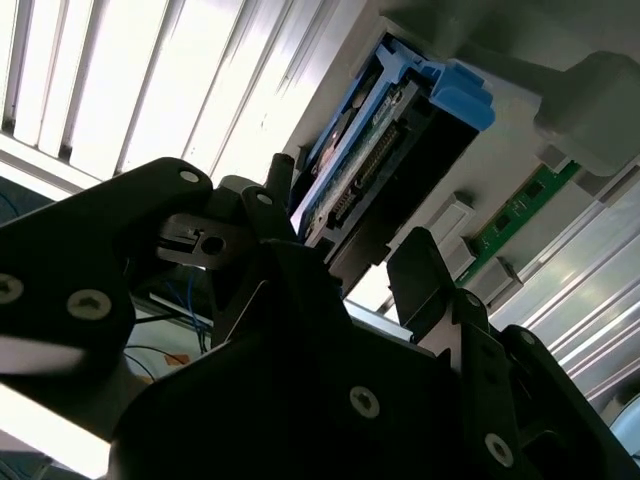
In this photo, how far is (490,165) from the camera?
26.7 centimetres

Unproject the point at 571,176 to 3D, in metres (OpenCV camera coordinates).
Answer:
(0.154, -0.037, 0.239)

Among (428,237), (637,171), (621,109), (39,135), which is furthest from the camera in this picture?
(39,135)

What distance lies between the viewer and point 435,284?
12.7cm

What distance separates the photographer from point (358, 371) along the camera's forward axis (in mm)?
70

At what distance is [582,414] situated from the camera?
0.309 feet

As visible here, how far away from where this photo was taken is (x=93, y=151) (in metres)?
0.284

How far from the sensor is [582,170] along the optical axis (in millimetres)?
263

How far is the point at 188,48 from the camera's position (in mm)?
246

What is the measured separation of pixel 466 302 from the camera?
0.119 metres

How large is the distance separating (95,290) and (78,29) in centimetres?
25.1

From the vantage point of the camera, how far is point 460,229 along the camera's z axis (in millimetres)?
281

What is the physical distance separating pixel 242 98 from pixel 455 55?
13.5 cm

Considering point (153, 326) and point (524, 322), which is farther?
point (153, 326)

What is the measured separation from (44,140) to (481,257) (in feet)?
1.061

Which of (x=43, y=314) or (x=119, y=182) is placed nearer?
(x=43, y=314)

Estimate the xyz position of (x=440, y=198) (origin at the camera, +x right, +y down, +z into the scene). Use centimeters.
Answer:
(8.6, -2.8, 28.1)

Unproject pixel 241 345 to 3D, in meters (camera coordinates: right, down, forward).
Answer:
(-0.015, 0.020, 0.075)

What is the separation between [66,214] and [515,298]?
0.340 metres

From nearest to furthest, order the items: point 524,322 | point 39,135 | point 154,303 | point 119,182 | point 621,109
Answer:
point 119,182 < point 621,109 < point 39,135 < point 524,322 < point 154,303

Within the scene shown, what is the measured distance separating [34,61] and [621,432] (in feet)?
1.805

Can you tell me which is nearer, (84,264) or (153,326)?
(84,264)

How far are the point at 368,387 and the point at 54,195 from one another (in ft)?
1.053
